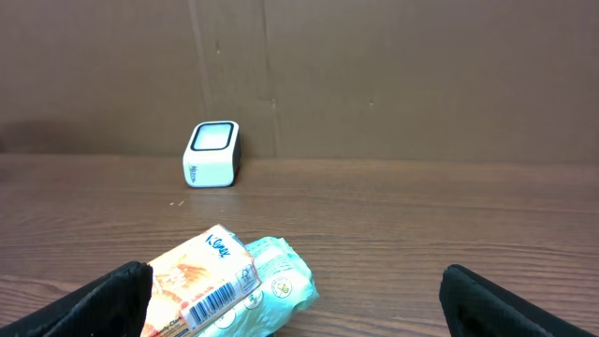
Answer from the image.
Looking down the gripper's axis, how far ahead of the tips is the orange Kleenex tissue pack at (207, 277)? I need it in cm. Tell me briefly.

6 centimetres or so.

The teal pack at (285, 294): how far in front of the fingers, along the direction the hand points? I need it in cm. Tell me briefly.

About 7 centimetres, forward only.

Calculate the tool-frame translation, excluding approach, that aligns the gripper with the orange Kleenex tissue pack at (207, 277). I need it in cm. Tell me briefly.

Move the gripper 5 centimetres left and 6 centimetres down.

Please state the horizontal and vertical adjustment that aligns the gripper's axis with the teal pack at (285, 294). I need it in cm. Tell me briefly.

That's 1 centimetre left and 8 centimetres down.

